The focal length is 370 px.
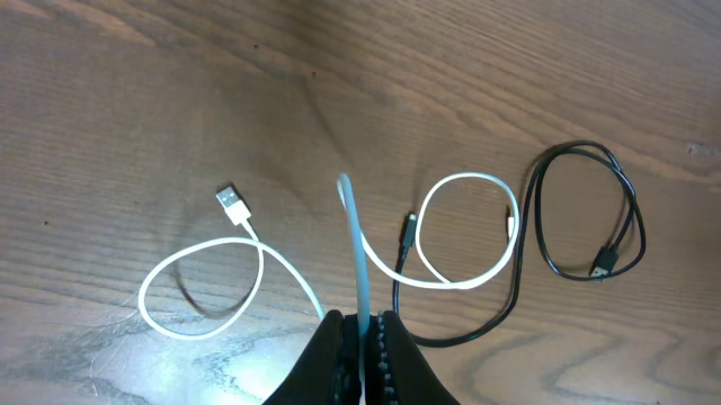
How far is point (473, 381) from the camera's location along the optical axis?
1.066ft

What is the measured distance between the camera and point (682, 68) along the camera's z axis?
0.420 metres

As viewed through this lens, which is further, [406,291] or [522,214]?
[522,214]

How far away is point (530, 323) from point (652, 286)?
0.557ft

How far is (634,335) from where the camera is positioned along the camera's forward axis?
0.388m

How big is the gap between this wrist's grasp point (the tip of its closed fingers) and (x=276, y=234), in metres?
0.190

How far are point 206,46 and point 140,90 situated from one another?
0.180 feet

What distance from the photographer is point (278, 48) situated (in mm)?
276

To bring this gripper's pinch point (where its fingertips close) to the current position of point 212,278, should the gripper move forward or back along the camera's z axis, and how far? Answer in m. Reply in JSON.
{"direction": "forward", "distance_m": 0.163}

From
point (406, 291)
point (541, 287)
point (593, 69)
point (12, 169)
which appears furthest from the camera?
point (593, 69)

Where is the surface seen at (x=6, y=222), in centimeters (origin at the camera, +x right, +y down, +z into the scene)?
(-21.9, 1.2, 22.3)

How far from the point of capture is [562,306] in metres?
0.358

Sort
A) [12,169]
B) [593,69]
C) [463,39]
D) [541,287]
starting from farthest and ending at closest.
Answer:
[593,69]
[541,287]
[463,39]
[12,169]

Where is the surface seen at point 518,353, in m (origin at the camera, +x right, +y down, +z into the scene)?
(0.145, 0.141, 0.341)

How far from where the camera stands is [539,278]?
0.349 m

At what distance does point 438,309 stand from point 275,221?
158 mm

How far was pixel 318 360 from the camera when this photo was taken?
68 millimetres

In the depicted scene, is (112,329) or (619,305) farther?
(619,305)

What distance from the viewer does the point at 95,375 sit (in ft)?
0.773

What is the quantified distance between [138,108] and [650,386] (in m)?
0.556

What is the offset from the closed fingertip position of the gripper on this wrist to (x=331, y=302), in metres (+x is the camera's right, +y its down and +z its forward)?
(-0.024, 0.043, 0.191)

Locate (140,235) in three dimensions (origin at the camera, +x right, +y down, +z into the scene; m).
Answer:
(-0.151, 0.022, 0.245)

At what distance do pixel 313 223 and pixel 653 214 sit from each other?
0.378 metres

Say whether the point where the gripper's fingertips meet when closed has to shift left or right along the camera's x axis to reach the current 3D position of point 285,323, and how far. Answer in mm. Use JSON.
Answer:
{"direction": "left", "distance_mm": 58}

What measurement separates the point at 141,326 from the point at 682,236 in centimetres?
54.3

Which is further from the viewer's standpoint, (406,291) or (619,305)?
(619,305)

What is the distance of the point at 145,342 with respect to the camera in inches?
9.64
